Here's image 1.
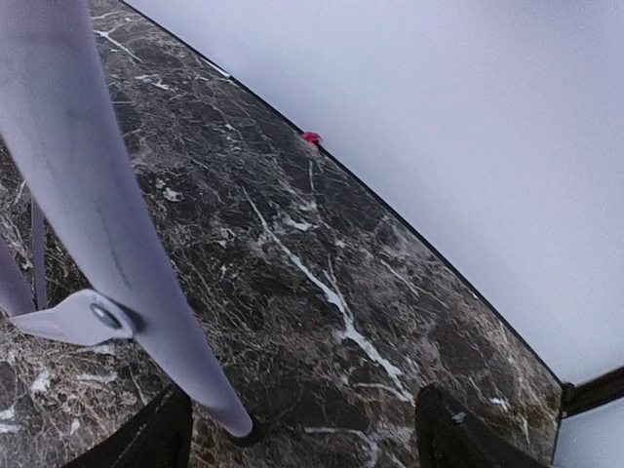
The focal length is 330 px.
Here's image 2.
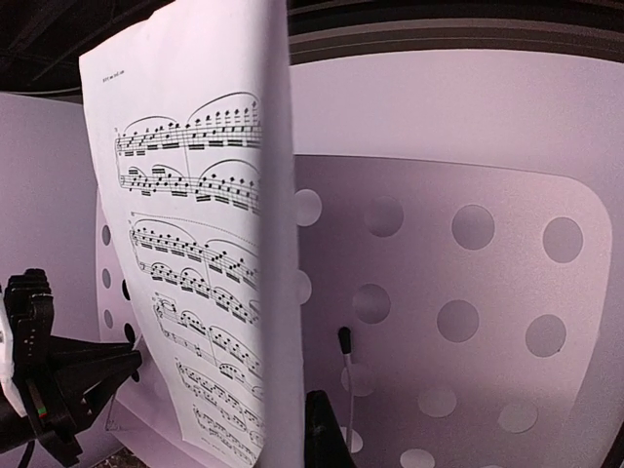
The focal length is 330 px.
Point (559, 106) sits 35.1 cm from the camera.
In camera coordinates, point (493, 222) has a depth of 12.9 cm.
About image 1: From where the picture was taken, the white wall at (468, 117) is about 27.4 cm away.
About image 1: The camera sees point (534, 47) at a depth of 20.6 cm.
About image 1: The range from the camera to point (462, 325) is 28.7 cm.
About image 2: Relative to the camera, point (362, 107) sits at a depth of 47.3 cm.
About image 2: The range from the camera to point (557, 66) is 34.6 cm.
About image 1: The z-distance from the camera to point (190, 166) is 26.8 cm.
